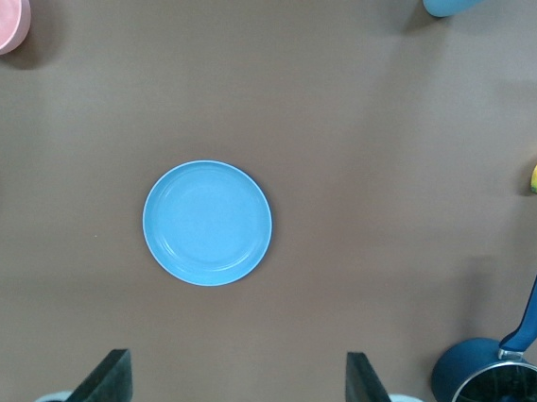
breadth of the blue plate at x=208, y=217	8.0 inches
